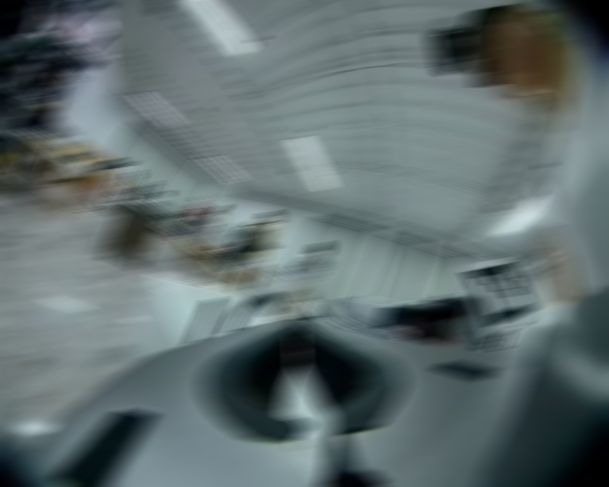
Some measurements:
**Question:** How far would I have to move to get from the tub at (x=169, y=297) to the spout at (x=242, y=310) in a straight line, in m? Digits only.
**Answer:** 0.5

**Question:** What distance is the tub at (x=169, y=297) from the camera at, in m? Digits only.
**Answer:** 0.6

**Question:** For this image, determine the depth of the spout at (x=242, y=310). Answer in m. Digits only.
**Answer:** 0.4

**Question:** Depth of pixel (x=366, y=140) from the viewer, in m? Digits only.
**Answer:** 1.9

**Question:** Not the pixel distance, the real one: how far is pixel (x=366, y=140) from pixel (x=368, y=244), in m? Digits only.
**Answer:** 2.2

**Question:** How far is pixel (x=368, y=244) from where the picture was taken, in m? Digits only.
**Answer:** 3.5

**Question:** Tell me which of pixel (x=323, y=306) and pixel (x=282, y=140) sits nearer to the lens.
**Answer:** pixel (x=323, y=306)

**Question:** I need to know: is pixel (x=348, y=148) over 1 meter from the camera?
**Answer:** Yes

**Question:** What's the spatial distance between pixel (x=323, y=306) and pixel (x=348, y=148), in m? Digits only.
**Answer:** 2.4

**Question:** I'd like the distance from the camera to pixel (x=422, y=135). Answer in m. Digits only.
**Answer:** 1.4

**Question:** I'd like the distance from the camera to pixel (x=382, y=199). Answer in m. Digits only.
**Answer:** 2.7

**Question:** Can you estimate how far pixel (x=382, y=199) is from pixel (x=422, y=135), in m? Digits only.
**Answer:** 1.3

